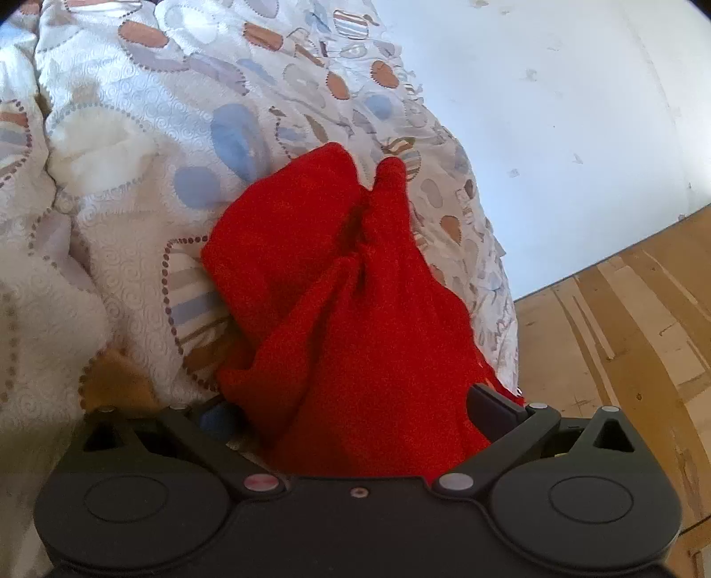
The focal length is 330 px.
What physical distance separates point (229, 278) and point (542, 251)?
1587 millimetres

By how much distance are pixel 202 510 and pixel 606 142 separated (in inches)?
67.14

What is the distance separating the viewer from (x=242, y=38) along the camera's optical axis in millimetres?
229

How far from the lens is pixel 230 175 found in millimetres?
172

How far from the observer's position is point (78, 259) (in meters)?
0.09

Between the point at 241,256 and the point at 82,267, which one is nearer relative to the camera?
the point at 82,267

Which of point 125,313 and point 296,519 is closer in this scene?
point 296,519

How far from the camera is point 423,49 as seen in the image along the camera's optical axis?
1039 mm

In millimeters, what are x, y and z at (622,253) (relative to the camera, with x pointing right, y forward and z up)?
(1315, 1258, 268)

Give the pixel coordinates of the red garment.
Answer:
[338, 311]

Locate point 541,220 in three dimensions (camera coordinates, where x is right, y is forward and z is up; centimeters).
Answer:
(83.7, 132.4, 39.7)

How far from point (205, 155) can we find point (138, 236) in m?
0.07

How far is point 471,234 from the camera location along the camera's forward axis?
58.9 cm

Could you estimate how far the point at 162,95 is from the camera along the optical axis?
130 mm

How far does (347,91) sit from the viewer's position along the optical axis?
0.40 meters

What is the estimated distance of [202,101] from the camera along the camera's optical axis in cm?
15.4

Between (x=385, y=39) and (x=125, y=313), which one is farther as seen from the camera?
(x=385, y=39)

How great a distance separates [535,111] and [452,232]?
3.509 ft
